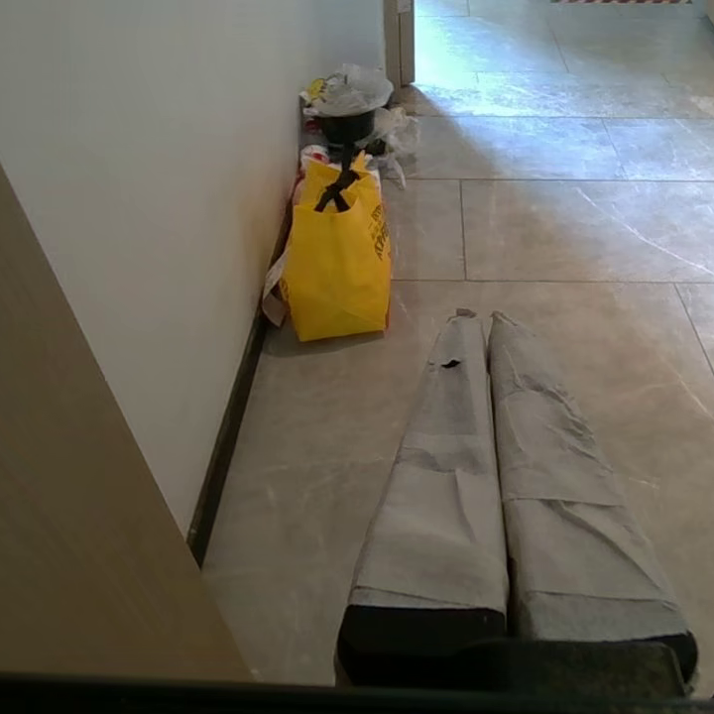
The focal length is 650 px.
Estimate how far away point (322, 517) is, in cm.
87.6
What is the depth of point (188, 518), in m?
0.814
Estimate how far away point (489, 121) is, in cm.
180.1
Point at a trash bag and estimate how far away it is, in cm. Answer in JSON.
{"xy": [345, 95], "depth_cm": 145.6}
